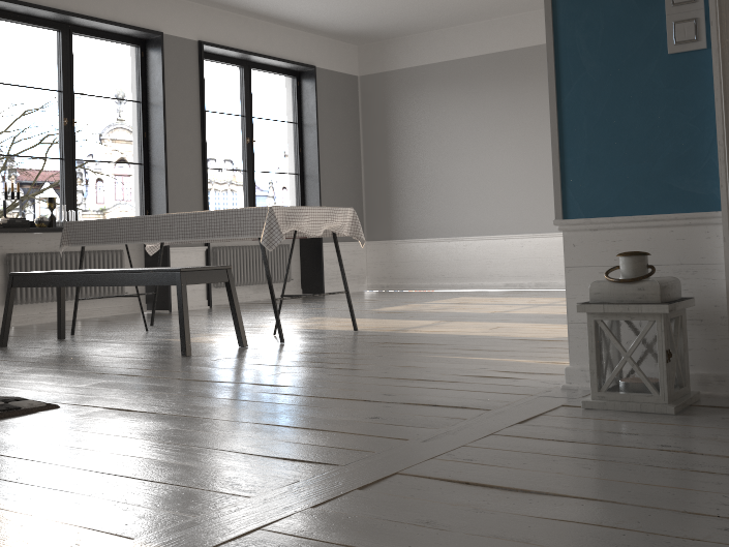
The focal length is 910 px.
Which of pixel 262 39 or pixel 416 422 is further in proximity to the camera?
pixel 262 39

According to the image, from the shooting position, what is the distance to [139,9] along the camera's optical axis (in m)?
8.26

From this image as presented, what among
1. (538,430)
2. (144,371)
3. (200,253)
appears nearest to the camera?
(538,430)

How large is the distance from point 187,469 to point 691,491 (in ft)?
3.81

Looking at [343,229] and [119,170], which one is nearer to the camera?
[343,229]

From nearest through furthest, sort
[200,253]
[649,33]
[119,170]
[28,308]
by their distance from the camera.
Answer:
[649,33], [28,308], [200,253], [119,170]

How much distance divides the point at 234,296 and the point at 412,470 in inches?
121

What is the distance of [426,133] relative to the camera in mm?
10547

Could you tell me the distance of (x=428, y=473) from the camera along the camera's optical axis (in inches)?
84.7

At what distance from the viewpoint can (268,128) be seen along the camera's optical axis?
5617 centimetres

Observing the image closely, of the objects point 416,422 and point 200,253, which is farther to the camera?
point 200,253

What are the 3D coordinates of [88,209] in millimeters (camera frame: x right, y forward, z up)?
(-13673, 45215, 3182)

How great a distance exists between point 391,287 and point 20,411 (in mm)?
7866

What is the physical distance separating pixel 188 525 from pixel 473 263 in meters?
8.62

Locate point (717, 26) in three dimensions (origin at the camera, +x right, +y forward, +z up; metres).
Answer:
(1.12, 2.86, 0.78)

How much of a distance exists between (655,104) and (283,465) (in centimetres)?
173

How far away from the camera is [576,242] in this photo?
3222 mm

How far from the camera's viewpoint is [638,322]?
110 inches

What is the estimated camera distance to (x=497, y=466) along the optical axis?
2186 mm

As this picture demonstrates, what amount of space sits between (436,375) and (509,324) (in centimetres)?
226

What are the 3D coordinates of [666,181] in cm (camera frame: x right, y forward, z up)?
(100, 303, 31)

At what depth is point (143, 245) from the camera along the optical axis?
8668 millimetres

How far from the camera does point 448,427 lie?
2662 millimetres
